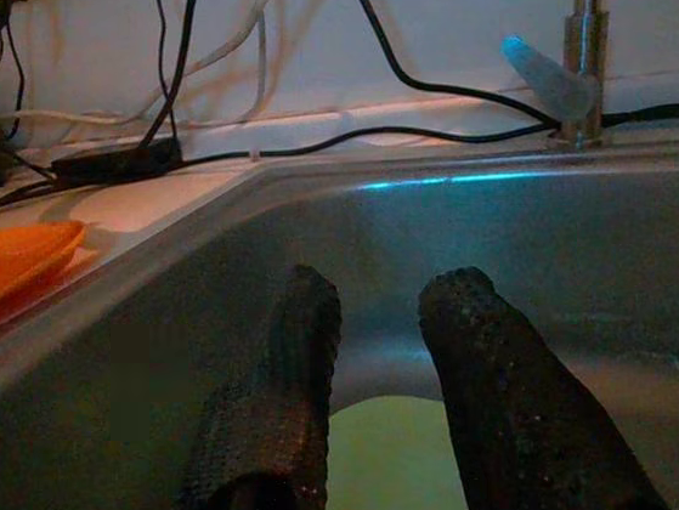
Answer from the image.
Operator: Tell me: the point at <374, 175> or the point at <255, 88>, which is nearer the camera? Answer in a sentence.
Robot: The point at <374, 175> is in front.
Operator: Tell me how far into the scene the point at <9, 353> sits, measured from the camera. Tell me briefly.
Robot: 215 mm.
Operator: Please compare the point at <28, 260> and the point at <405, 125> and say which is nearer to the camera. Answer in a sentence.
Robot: That would be the point at <28, 260>.
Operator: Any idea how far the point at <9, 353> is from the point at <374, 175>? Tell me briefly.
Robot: Looks like 264 mm.
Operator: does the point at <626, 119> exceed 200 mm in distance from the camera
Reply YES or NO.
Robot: YES
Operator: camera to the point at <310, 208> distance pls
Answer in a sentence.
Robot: That's 376 mm.
